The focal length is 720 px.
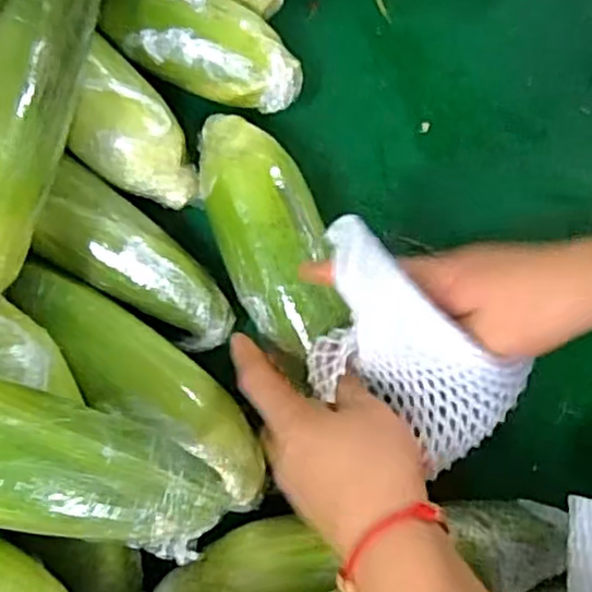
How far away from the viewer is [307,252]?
16.15 inches

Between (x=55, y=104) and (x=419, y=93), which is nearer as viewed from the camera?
(x=55, y=104)

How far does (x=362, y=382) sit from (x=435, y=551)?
0.112 metres

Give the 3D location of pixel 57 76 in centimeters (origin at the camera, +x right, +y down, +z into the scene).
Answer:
(-12.0, -11.1, 36.2)

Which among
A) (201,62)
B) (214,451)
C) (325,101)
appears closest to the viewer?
(214,451)

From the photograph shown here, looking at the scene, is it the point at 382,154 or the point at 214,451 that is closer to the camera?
the point at 214,451

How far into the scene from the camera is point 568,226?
48.6 centimetres

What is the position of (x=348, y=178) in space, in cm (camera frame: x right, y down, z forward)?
(3.5, -8.0, 49.2)

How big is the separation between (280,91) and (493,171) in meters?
0.156

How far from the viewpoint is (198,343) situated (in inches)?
17.22

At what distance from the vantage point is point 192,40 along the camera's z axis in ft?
1.437

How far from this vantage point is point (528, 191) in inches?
19.35

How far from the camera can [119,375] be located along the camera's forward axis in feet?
1.308

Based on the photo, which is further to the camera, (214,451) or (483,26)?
(483,26)

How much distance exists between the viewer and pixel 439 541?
0.966 feet

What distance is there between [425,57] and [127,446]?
1.120ft

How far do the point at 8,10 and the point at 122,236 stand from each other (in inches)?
5.26

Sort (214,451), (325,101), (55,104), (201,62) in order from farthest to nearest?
(325,101)
(201,62)
(214,451)
(55,104)

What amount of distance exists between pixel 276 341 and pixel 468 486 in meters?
0.150

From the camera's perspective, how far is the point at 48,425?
30.8 centimetres

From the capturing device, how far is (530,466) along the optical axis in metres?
0.453

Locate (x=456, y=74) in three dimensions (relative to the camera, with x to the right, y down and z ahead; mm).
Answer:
(112, -154, 505)

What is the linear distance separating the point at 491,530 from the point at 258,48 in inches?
12.22
